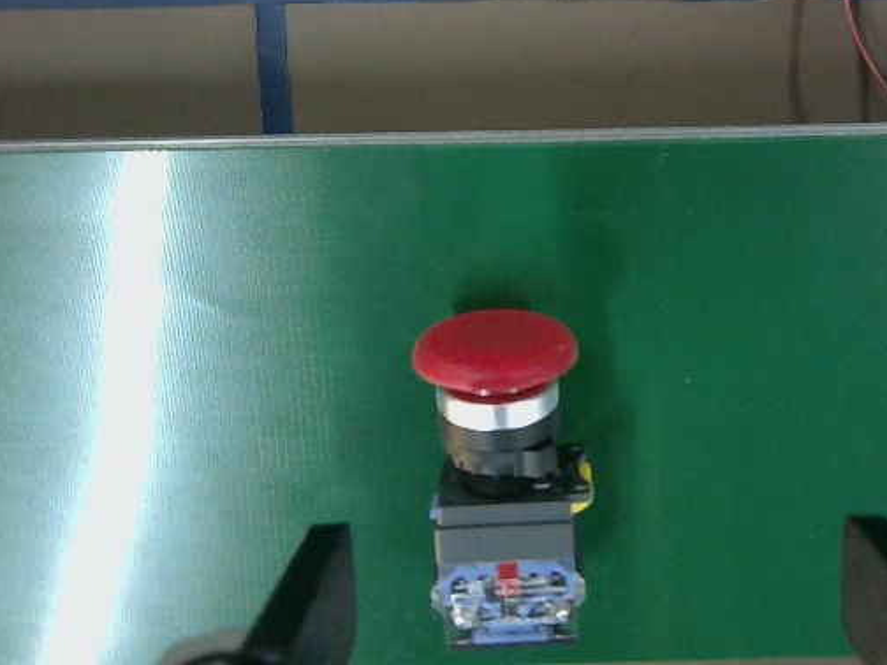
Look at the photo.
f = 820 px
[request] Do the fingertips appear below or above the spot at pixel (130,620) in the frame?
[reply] Above
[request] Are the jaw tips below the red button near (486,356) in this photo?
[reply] Yes
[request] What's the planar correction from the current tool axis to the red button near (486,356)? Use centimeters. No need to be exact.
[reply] Left: 2 cm, then up: 3 cm
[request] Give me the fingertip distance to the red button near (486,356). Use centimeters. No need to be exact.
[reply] Around 5 cm
